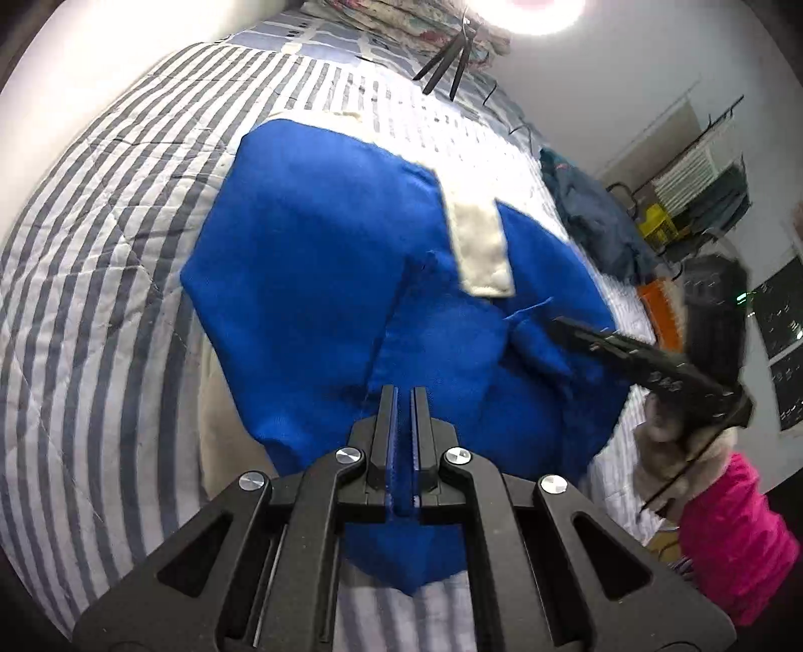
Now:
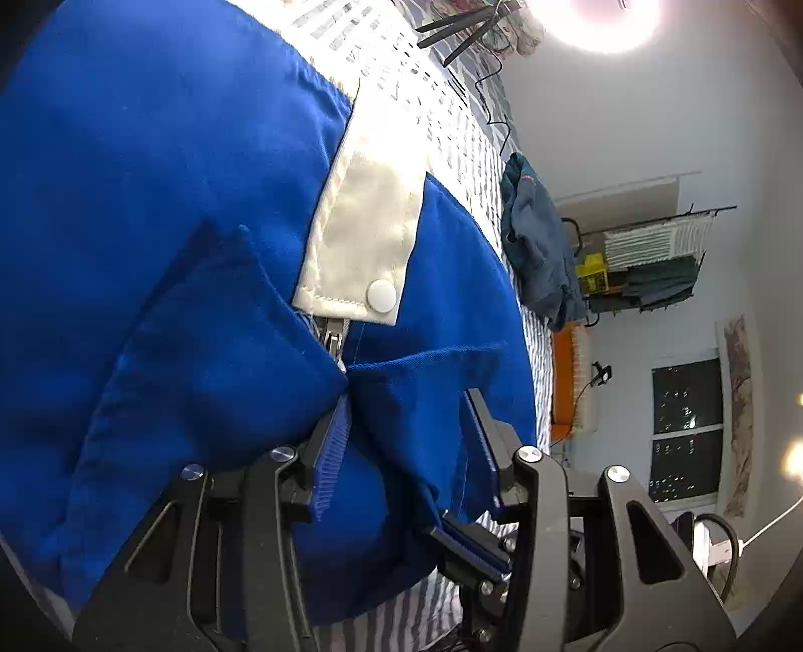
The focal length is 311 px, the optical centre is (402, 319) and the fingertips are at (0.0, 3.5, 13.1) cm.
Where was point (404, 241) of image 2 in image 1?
[500, 245]
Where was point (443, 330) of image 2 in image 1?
[541, 288]
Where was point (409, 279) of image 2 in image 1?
[513, 266]
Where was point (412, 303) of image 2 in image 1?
[520, 280]
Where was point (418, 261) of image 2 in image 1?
[514, 255]
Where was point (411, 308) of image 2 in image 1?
[520, 283]
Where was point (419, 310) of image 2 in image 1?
[525, 283]
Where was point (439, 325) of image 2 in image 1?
[539, 290]
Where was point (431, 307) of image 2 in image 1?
[531, 281]
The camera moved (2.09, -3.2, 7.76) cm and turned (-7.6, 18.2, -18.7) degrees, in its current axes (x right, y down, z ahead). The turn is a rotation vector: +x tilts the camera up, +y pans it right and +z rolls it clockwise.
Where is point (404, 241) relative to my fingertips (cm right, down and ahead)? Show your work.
In image 1: (500, 245)
Lens distortion: too large to triangulate
Depth ≈ 13.6 cm
Right of the camera = (x - centre x) * depth / focal length = (404 - 402) * 13.6 / 311 = 0.1 cm
Down from the camera = (y - centre y) * depth / focal length = (241 - 319) * 13.6 / 311 = -3.4 cm
From the fingertips = (right, down, depth) - fingertips = (0.1, -3.4, 13.6) - (0.0, 3.5, 13.1) = (0.1, -6.9, 0.5) cm
Between the fingers? no
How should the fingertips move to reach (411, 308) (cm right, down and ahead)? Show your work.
In image 1: (520, 283)
Lens distortion: small
Corrected for the turn = (520, 283) rotated by (7.6, -18.2, 18.7) degrees = (430, 267)
Disparity in y = 267 - 308 = -41 px
Pixels from centre = 267 - 319 = -52 px
Depth = (focal length * move down - pixels from centre * move ahead) / disparity = (311 * (-3.2) - (-52) * 7.76) / (-41) = (-995.2 - (-403.52)) / (-41) = -591.68 / (-41) = 14.4 cm
Right of the camera = (x - centre x) * depth / focal length = (411 - 402) * 14.4 / 311 = 0.4 cm
Down from the camera = (y - centre y) * depth / focal length = (308 - 319) * 14.4 / 311 = -0.5 cm
From the fingertips = (right, down, depth) - fingertips = (0.4, -0.5, 14.4) - (0.0, 3.5, 13.1) = (0.4, -4.0, 1.3) cm
Between the fingers? no
